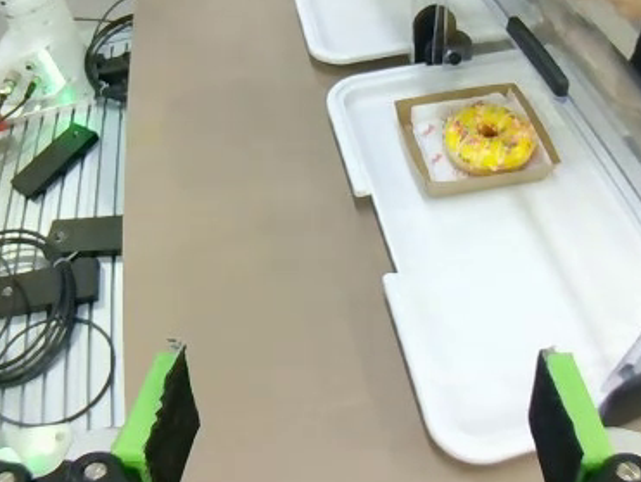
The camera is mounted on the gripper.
Query: which of the surface at x=266, y=356 and the surface at x=280, y=61 does the camera see from farther away
Result: surface at x=280, y=61
Query: Would you say the surface at x=196, y=296 sits under 11 inches away from the camera?
Result: No
Query: Please report the distance between the lens and the surface at x=365, y=223. I need it in inches.
Result: 23.9
